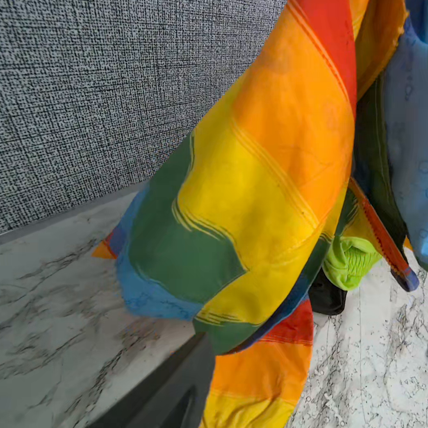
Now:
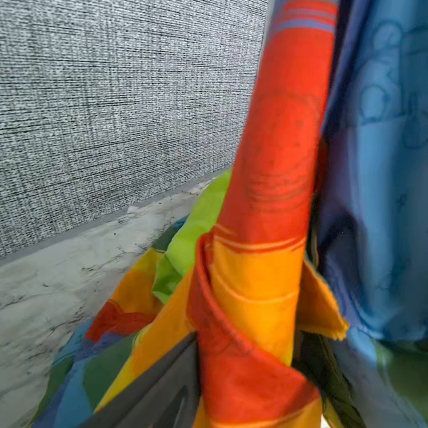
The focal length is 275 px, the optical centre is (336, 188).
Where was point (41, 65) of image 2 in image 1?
[121, 27]
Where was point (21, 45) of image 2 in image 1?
[105, 7]
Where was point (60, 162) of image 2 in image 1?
[135, 119]
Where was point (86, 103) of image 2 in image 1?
[156, 64]
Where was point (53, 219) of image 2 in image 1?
[129, 170]
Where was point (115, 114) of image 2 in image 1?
[179, 75]
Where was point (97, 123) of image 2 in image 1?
[164, 83]
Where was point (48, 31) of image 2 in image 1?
out of view
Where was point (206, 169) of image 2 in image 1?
hidden
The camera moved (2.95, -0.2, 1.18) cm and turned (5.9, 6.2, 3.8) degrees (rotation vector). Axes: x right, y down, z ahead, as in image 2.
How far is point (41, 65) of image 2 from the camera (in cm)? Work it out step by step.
In image 1: (121, 27)
Lens distortion: small, but non-square pixels can throw off triangulation
Estimated depth ~ 37.4 cm
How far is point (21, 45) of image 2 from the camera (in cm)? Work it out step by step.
In image 1: (105, 7)
Lens distortion: small, but non-square pixels can throw off triangulation
Estimated depth ~ 35.0 cm
